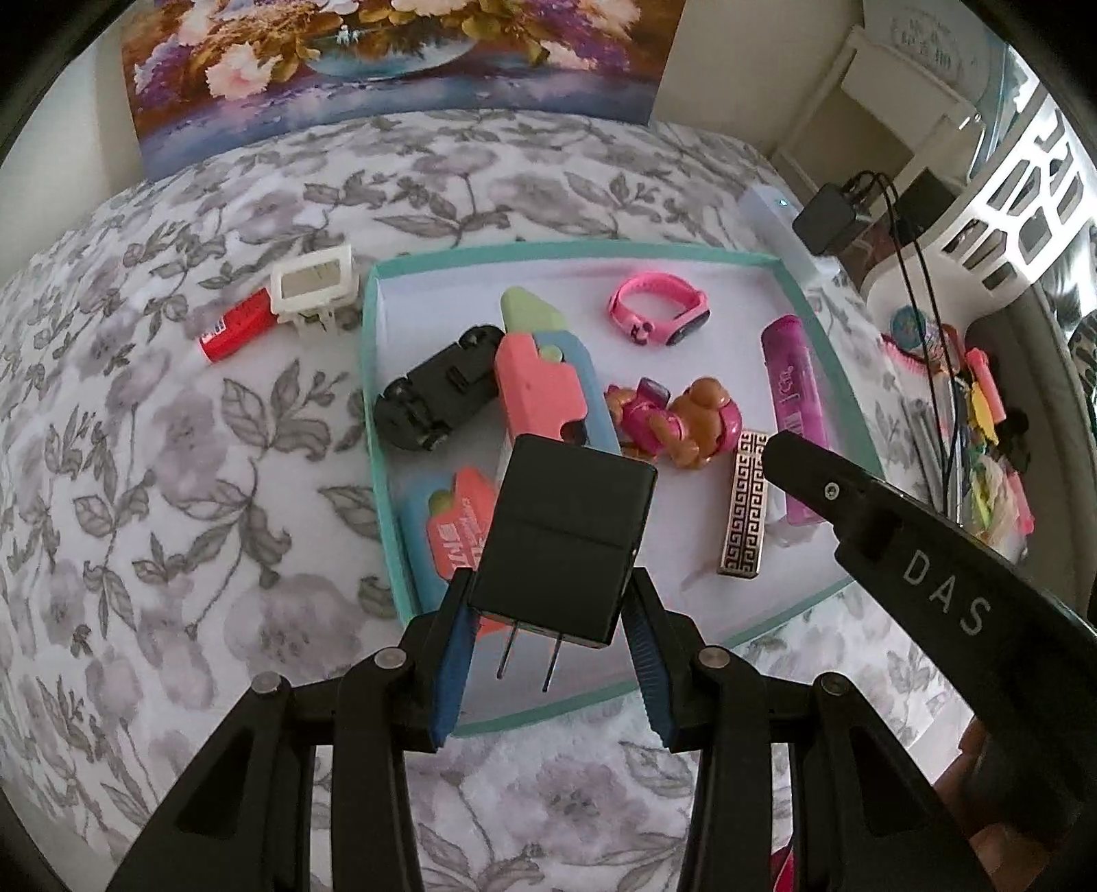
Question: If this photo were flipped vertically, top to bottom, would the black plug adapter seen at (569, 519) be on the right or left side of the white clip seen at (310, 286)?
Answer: Right.

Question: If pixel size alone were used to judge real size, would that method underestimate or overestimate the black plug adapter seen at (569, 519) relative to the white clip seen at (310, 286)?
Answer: Overestimate.

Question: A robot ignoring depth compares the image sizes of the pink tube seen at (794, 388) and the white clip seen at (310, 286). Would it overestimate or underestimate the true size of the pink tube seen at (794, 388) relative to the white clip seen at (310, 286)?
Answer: Overestimate.

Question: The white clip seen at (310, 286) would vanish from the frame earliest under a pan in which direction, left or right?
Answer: Right.

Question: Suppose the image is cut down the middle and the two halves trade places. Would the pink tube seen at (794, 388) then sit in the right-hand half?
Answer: No.

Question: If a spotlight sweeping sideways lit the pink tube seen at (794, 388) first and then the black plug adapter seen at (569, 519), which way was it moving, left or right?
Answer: Left.

